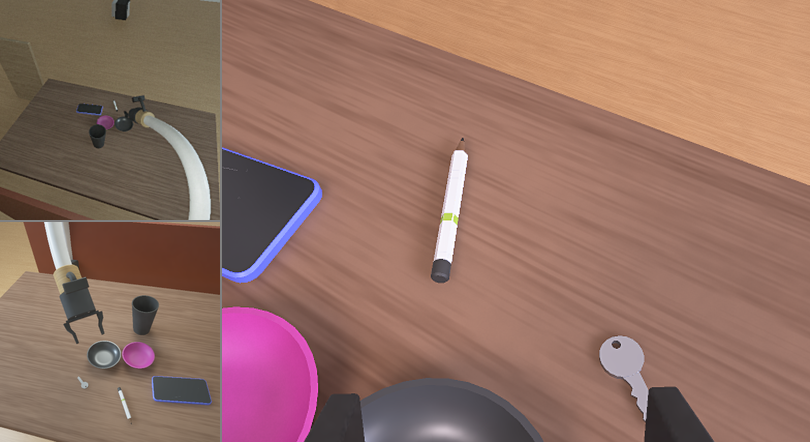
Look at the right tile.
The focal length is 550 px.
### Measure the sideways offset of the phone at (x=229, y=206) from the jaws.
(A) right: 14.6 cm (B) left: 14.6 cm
B

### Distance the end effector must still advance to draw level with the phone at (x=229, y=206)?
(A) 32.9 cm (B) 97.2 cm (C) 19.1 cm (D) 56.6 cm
C

